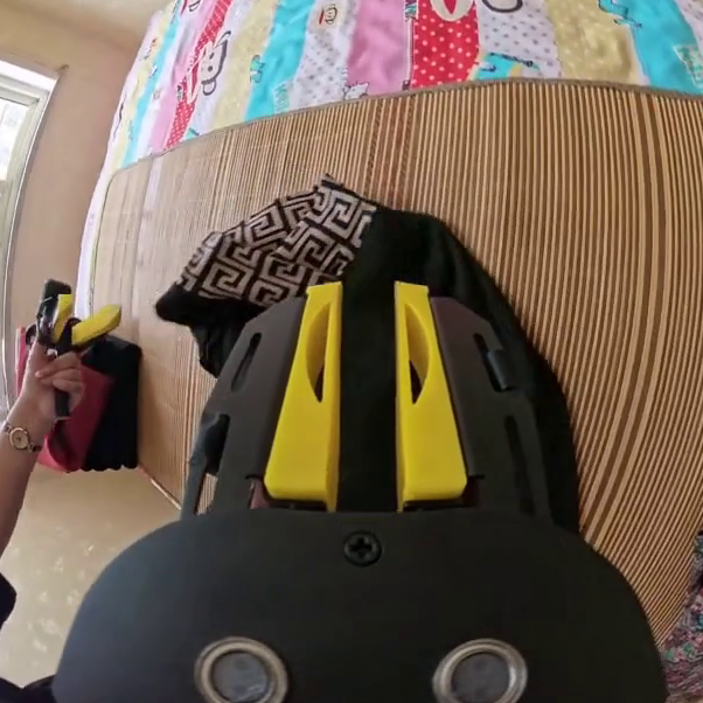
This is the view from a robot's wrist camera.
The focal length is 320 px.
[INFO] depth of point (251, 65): 46 cm
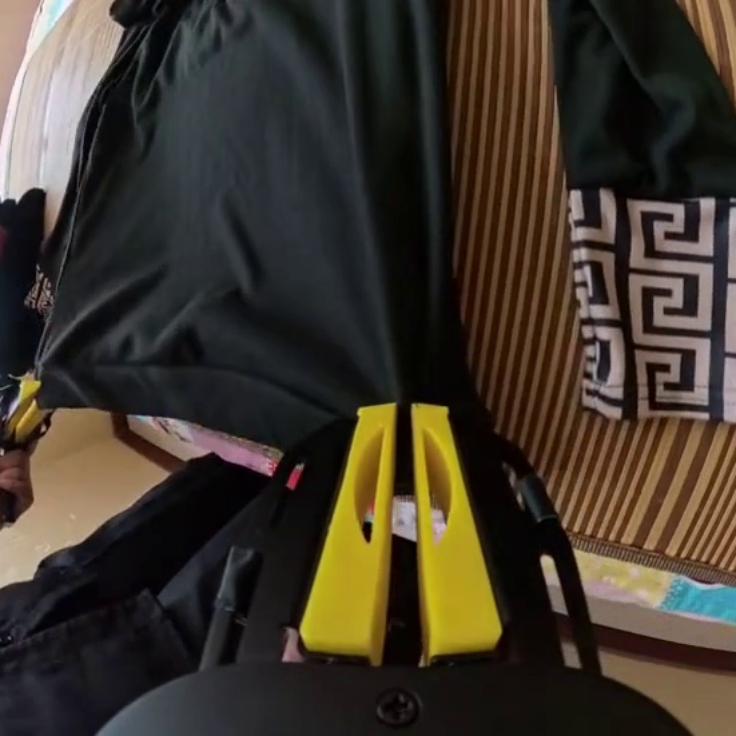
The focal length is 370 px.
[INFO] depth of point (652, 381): 14 cm
